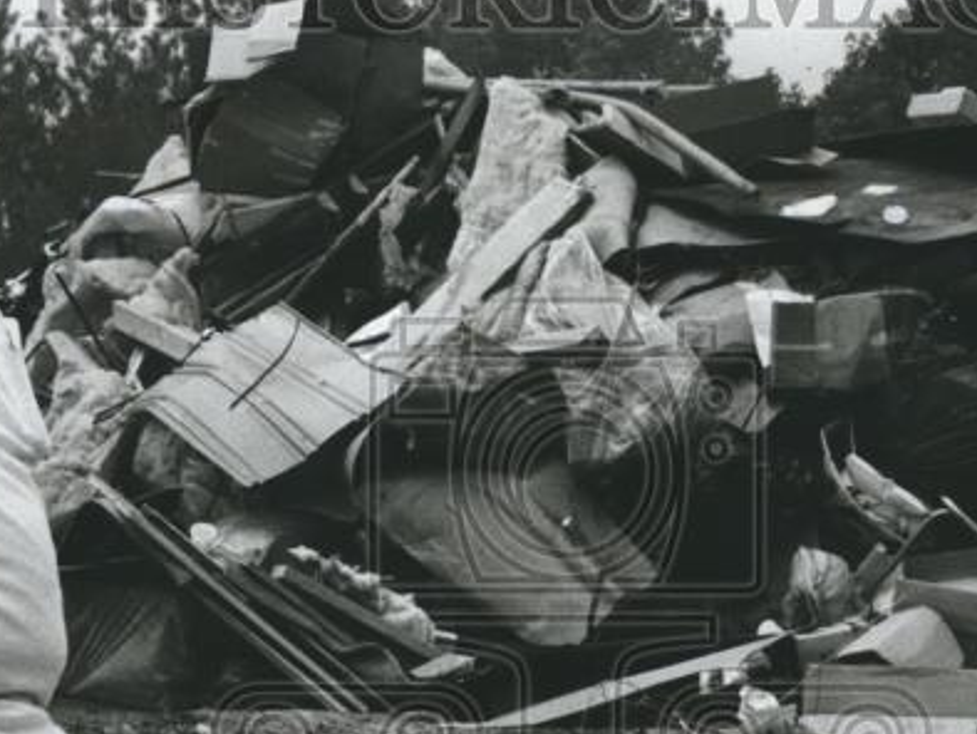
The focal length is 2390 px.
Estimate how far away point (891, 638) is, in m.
6.090
